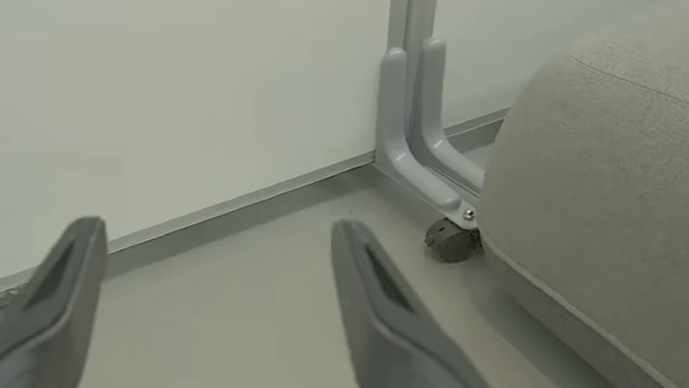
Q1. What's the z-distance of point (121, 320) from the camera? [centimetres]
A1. ~64.8 centimetres.

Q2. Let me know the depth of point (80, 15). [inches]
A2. ~20.3 inches.

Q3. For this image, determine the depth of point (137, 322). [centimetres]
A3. ~64.8 centimetres.

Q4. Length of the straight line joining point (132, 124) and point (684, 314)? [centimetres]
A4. ~52.4 centimetres.

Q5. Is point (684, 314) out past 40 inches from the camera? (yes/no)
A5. No.

